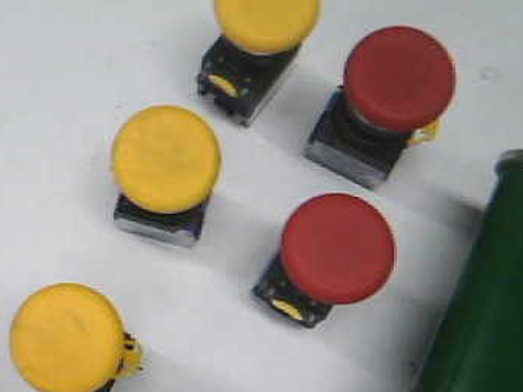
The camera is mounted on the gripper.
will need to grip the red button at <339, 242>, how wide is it About 37 millimetres across.
